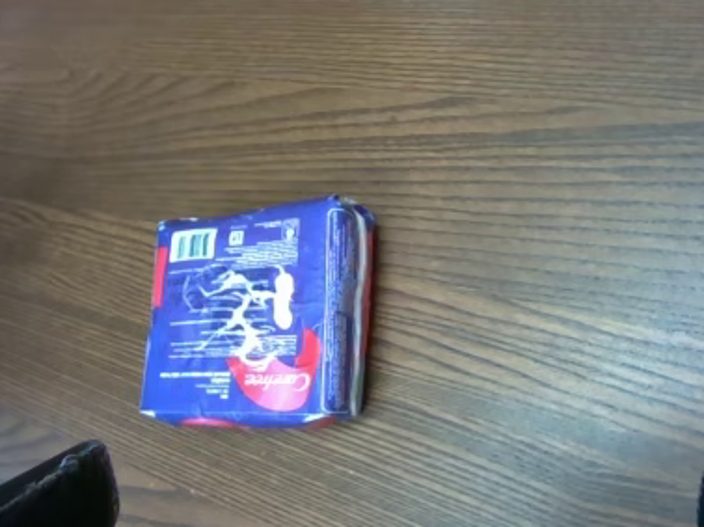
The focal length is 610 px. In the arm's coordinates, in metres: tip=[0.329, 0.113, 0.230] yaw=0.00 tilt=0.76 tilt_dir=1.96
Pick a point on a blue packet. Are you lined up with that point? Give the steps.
Blue packet: pixel (263, 272)
Spot straight below the gripper: (559, 436)
Gap right in the image ≈ -0.148 m
Gap up in the image ≈ 0.084 m
Image right, in the arm's axes = (cos(yaw), sin(yaw)) = (cos(0.00), sin(0.00)) = (1.000, 0.000)
Image up, in the arm's axes = (-sin(yaw), cos(yaw)) = (0.000, 1.000)
Move = gap right * image right + gap up * image up = -0.148 * (1.000, 0.000) + 0.084 * (0.000, 1.000) = (-0.148, 0.084) m
New position = tip + move = (0.329, 0.113) + (-0.148, 0.084) = (0.181, 0.197) m
Distance to move = sqrt((-0.148)^2 + 0.084^2) = 0.170 m
Lined up (within 0.02 m)? 0.170 >= 0.02, so no
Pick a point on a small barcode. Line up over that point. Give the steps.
Small barcode: pixel (192, 244)
Spot straight below the gripper: (559, 436)
Gap right in the image ≈ -0.199 m
Gap up in the image ≈ 0.105 m
Image right, in the arm's axes = (cos(yaw), sin(yaw)) = (cos(0.00), sin(0.00)) = (1.000, 0.000)
Image up, in the arm's axes = (-sin(yaw), cos(yaw)) = (0.000, 1.000)
Move = gap right * image right + gap up * image up = -0.199 * (1.000, 0.000) + 0.105 * (0.000, 1.000) = (-0.199, 0.105) m
New position = tip + move = (0.329, 0.113) + (-0.199, 0.105) = (0.130, 0.218) m
Distance to move = sqrt((-0.199)^2 + 0.105^2) = 0.225 m
Lined up before the move (within 0.02 m)? 0.225 >= 0.02, so no
